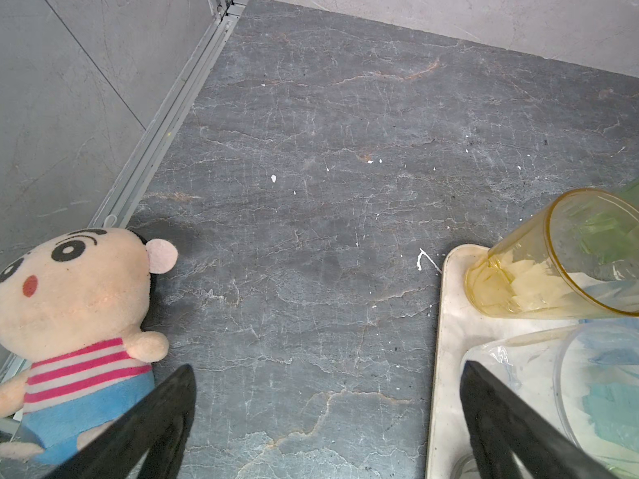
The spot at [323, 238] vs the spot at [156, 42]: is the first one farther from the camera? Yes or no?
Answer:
no
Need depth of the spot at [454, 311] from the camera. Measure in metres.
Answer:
0.295 m
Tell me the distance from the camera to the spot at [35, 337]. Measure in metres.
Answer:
0.214 m
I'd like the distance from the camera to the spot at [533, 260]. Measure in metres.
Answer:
0.190 m
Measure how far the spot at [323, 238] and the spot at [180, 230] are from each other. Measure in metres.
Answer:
0.169 m
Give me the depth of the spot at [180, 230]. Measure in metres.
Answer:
0.329 m
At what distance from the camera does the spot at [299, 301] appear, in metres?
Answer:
0.302 m
